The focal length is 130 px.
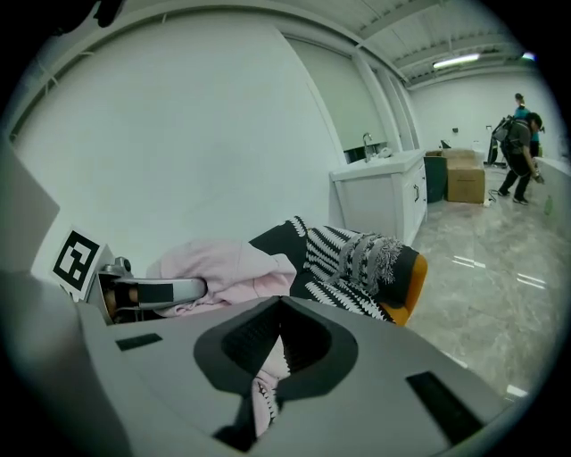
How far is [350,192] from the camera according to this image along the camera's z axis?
84.9 centimetres

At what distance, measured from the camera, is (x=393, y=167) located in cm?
52.5

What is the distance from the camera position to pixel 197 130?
20.59 inches

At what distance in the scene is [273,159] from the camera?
2.366 ft

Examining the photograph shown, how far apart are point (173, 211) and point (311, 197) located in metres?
0.798

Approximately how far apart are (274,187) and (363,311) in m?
0.726

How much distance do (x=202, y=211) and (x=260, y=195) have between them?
0.314 m

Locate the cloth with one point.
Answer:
(219, 265)

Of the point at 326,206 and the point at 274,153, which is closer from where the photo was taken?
the point at 274,153

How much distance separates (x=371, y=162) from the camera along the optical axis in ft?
2.634

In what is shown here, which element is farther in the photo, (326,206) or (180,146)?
(326,206)

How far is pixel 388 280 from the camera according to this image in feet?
1.209

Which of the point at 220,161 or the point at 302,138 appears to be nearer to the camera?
the point at 220,161

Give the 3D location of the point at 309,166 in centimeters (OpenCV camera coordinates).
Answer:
(16.3, -41.3, 82.7)

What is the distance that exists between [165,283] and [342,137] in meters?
1.576

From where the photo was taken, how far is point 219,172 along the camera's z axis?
0.614m

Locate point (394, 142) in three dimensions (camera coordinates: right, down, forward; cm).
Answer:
(169.2, -133.6, 150.3)

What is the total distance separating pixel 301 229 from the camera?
0.763 metres
